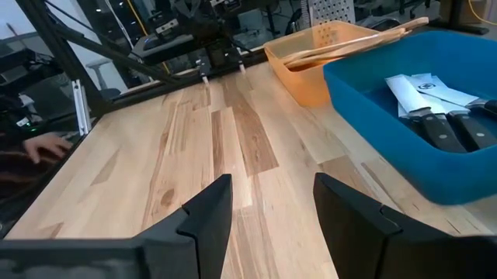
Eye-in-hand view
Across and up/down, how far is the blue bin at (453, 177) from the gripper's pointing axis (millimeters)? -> 146 millimeters to the right, 42 millimeters down
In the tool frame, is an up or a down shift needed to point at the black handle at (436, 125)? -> down
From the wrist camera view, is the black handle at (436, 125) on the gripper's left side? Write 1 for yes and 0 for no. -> 0
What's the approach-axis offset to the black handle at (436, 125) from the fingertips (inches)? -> 6.3 inches
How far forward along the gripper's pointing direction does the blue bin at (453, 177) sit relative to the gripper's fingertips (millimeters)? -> 78 millimeters
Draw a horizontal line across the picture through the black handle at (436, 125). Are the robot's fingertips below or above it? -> below
